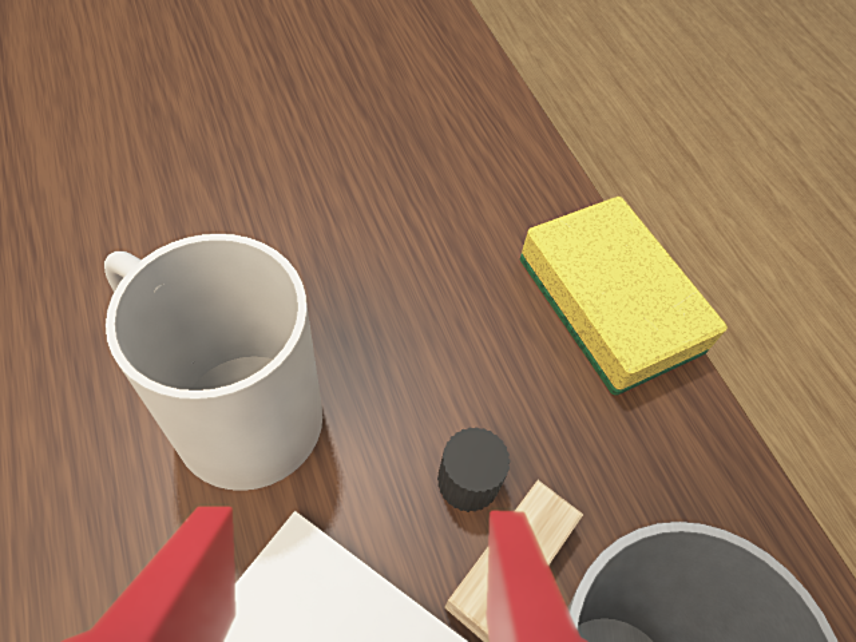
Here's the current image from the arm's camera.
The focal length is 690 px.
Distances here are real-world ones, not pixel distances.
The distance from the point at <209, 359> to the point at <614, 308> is 21 centimetres.
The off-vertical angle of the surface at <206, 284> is 0°.
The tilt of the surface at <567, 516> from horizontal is 1°.
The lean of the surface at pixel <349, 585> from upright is 90°.
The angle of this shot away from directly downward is 32°.
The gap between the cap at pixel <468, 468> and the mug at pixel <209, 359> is 6 centimetres.
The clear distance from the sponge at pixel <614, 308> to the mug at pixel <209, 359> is 14 centimetres.
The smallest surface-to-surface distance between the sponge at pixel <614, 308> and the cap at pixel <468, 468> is 8 centimetres.
